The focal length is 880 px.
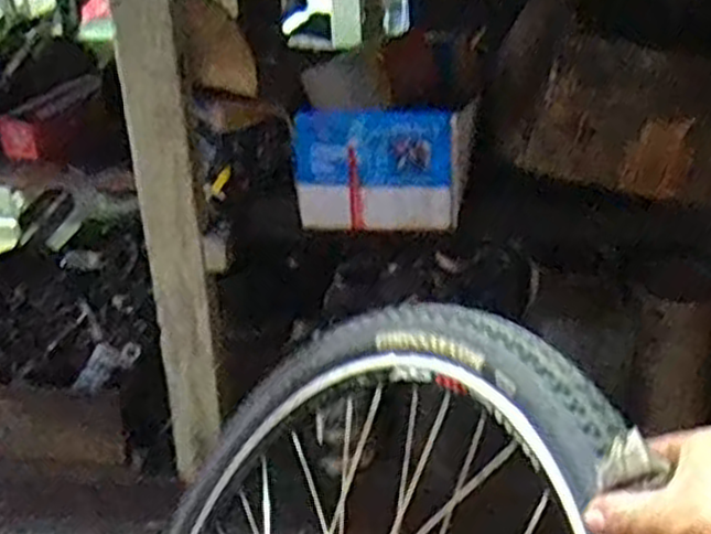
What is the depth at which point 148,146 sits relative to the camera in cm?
98.2

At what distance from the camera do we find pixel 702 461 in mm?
490

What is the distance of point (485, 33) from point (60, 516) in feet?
2.967

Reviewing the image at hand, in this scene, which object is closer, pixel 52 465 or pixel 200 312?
pixel 200 312

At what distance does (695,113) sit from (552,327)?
400mm

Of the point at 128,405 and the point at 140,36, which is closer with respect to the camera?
the point at 140,36

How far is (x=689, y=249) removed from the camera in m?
1.060

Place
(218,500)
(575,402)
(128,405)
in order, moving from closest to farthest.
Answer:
(575,402)
(218,500)
(128,405)

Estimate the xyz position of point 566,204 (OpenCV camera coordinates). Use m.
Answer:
(0.269, -0.080, 1.112)

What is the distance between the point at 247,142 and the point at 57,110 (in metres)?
0.313

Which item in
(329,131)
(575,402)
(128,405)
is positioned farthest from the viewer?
(128,405)

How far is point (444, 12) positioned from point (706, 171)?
16.16 inches

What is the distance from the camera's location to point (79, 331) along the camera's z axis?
1.229m

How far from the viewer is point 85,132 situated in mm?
1272

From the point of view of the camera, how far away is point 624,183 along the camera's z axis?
1031 millimetres

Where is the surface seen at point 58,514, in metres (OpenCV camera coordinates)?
(-0.425, 0.355, 1.265)

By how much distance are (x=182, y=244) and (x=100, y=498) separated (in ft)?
1.404

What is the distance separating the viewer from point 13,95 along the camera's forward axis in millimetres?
1232

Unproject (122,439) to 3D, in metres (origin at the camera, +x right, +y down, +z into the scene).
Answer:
(-0.311, 0.230, 1.176)

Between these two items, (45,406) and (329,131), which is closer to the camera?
(329,131)

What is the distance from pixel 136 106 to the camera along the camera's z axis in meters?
0.964

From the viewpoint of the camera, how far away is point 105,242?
4.337ft

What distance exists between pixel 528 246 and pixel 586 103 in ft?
0.883
